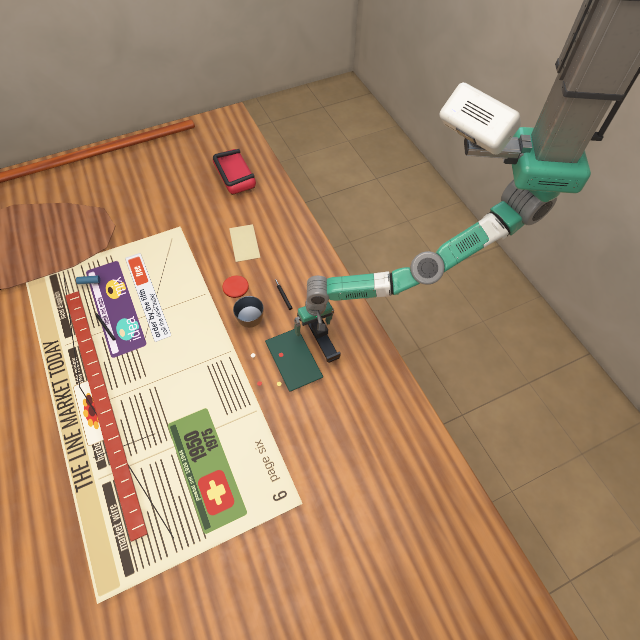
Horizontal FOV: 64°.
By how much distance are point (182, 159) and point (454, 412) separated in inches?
69.02

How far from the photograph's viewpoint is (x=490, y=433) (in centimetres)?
245.4

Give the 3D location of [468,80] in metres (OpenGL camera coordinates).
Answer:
(0.804, 1.297, -2.781)

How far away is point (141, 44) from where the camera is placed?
3.114m

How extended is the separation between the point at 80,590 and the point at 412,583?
0.930m

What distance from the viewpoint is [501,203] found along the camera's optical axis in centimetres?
152.8

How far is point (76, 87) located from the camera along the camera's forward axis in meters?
3.145

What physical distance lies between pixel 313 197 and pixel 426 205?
2.335ft

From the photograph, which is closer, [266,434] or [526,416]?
[266,434]

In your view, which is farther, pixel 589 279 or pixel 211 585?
pixel 589 279

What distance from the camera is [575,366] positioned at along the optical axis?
264.8 centimetres

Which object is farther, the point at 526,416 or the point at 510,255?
the point at 510,255

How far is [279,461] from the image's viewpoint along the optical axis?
162.3 cm

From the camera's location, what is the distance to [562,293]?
2716 millimetres

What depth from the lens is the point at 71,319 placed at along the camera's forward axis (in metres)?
1.883

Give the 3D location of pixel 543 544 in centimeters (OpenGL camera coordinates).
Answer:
(95.8, -96.2, -220.1)

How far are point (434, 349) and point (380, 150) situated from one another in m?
1.537

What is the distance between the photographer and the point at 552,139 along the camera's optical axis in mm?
1281

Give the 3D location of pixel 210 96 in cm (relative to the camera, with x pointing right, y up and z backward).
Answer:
(-76.5, 156.2, -358.8)

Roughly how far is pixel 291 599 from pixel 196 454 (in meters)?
0.511

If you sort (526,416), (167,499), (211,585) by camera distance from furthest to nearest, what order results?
(526,416) > (167,499) > (211,585)

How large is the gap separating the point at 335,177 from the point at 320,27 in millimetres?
1114

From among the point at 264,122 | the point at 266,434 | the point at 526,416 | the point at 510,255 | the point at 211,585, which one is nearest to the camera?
the point at 211,585
